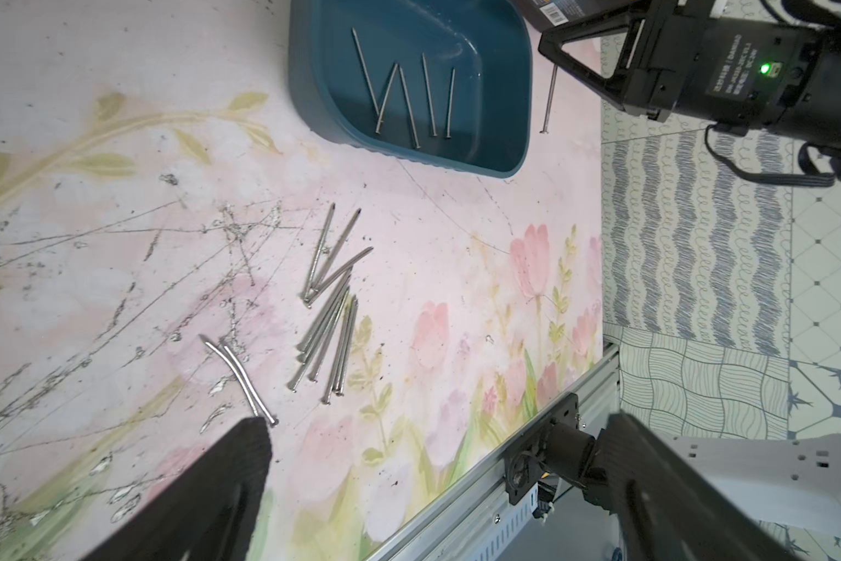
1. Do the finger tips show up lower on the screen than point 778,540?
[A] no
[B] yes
A
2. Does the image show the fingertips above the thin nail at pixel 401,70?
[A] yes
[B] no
B
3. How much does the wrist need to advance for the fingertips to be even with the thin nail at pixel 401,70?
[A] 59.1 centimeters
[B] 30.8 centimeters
B
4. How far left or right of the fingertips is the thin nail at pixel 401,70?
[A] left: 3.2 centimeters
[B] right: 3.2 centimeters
A
